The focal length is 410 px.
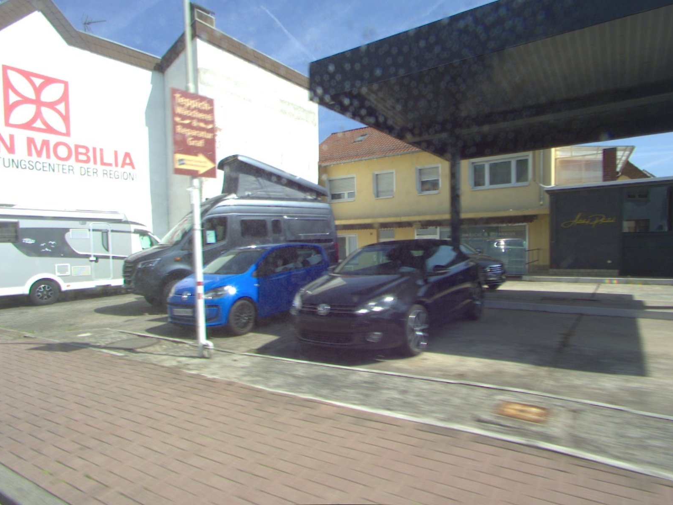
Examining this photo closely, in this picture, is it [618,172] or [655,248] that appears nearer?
[655,248]

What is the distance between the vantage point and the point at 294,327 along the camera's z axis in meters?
5.14

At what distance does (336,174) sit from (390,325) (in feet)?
58.9

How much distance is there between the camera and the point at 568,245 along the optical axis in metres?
13.9

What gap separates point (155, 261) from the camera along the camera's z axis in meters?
10.0

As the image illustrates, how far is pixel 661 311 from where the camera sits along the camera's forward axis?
697 cm

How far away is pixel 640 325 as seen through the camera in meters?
6.52

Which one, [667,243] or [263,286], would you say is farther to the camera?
[667,243]

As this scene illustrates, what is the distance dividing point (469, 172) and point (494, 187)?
150cm

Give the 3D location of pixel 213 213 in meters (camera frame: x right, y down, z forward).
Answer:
(-3.25, -0.99, 11.02)

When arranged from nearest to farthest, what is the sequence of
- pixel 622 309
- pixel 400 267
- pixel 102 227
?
pixel 400 267 → pixel 622 309 → pixel 102 227

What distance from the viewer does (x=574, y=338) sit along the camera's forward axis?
5700mm

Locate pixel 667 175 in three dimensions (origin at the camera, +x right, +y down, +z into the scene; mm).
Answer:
(9842, -2190, 12209)

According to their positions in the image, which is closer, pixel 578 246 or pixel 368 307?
pixel 368 307

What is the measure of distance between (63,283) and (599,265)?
17.3 metres

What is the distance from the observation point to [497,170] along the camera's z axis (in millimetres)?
18555

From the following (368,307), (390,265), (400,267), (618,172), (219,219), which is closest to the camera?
(368,307)

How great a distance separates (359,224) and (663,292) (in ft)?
43.3

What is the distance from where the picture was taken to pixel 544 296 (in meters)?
10.2

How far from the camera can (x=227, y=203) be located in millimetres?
11251

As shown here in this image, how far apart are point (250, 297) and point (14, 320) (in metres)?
5.95

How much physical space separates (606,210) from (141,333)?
54.9ft

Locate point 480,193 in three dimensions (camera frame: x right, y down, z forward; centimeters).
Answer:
(655, -257, 1874)
